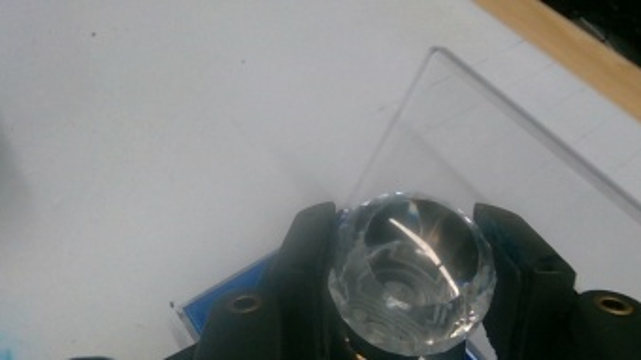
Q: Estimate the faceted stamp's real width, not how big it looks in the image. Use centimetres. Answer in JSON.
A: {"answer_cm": 3.4}
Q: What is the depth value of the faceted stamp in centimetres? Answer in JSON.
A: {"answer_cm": 8.7}
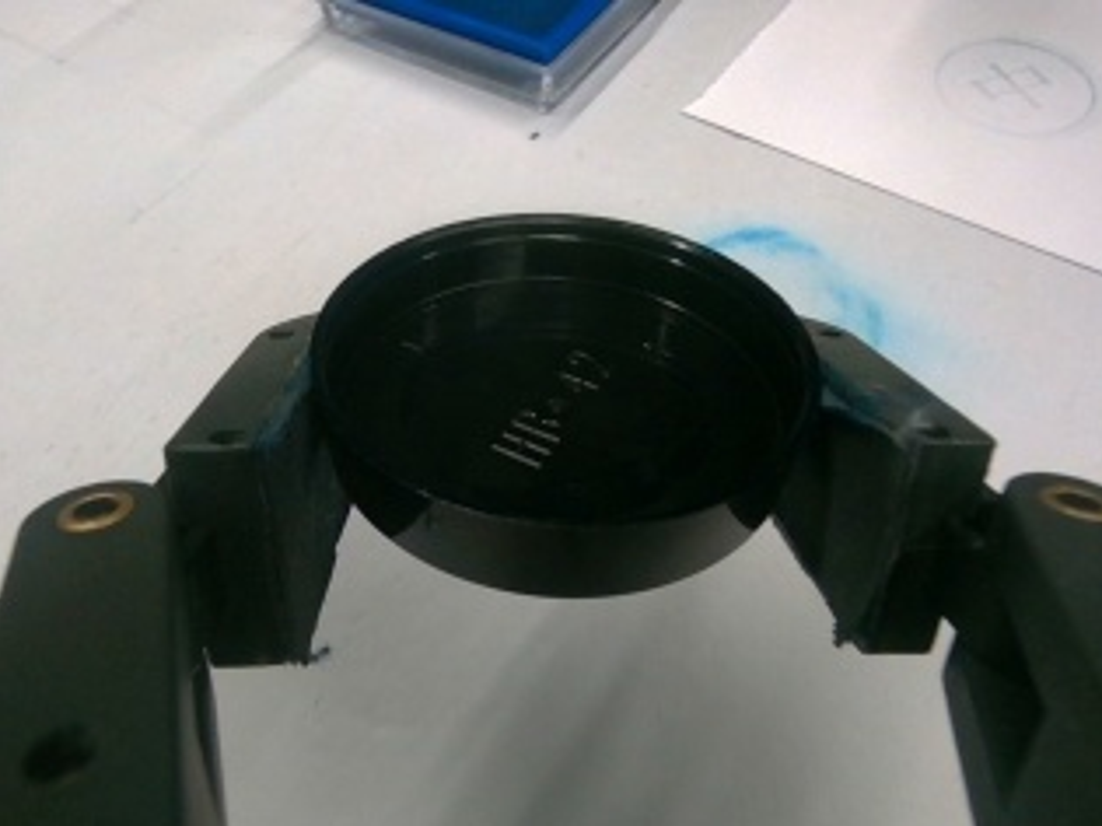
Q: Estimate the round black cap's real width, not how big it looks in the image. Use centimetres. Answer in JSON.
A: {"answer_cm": 5.4}
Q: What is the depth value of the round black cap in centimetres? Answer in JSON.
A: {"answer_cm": 9.2}
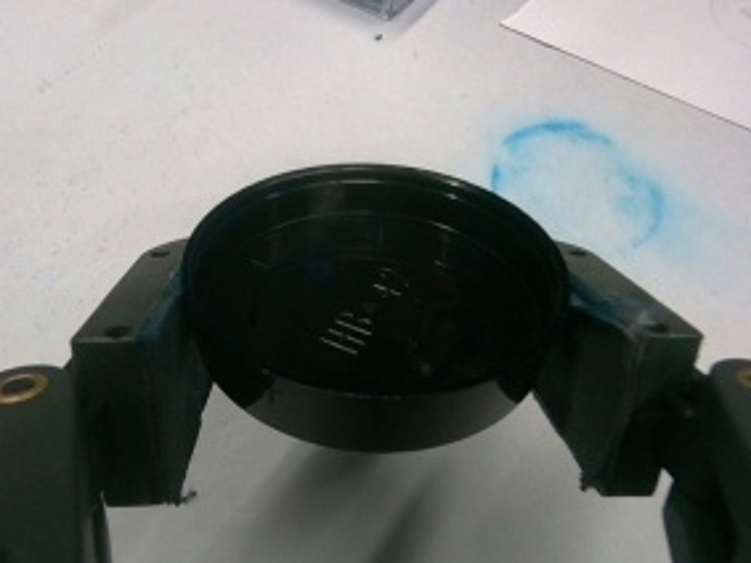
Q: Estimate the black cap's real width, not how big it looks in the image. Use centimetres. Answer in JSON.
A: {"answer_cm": 5.7}
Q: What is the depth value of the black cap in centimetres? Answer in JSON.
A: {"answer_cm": 9.4}
